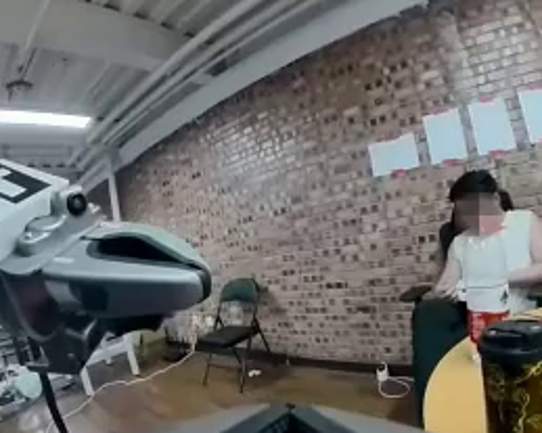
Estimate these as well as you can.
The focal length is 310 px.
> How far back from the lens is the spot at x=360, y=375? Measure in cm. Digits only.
194.5
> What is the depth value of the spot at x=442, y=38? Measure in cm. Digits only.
158.3
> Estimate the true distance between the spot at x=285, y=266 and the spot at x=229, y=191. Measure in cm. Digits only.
82.8
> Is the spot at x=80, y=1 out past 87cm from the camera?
yes
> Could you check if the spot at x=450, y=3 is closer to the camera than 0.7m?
no
